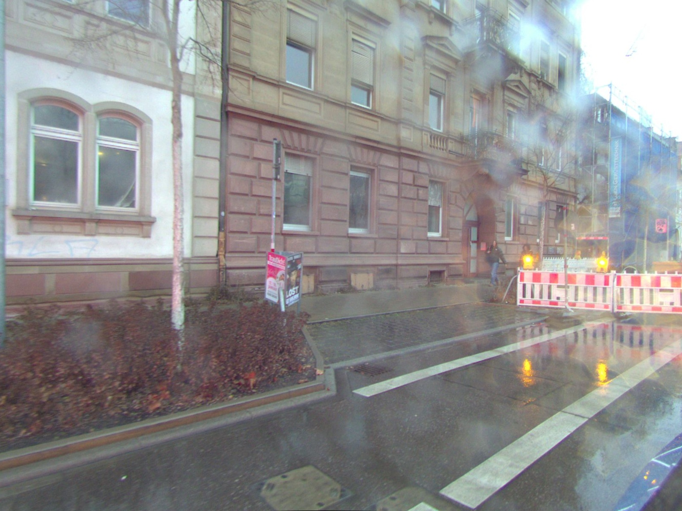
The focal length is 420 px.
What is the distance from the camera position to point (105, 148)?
8114mm

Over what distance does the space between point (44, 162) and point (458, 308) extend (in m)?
9.25

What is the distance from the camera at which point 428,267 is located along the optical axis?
14.4m

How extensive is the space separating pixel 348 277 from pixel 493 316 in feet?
13.4

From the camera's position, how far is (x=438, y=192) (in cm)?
1519

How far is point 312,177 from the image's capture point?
37.5 feet

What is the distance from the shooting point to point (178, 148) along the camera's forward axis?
8.90 meters

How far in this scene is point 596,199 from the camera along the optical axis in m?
25.5

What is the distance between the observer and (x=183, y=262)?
900cm

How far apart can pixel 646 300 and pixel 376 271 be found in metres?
6.73

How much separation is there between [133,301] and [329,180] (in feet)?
18.9

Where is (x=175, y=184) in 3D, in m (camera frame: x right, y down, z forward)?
(-3.53, -1.45, 8.88)

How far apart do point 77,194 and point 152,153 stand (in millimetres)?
1600

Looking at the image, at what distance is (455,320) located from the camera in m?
9.04

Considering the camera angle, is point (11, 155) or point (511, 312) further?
point (511, 312)

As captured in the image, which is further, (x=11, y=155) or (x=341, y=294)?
(x=341, y=294)

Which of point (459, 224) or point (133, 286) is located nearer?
point (133, 286)

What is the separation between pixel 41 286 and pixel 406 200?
10016 millimetres

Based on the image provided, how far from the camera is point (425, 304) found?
10.4 m

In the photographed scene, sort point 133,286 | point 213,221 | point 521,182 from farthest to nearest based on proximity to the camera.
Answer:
point 521,182 → point 213,221 → point 133,286

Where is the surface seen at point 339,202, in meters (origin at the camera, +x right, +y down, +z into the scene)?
(-0.05, -1.42, 11.86)

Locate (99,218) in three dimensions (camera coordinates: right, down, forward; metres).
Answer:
(-4.59, -0.67, 7.86)

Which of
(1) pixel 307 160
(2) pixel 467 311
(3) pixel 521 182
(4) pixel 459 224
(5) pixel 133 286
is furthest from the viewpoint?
(3) pixel 521 182
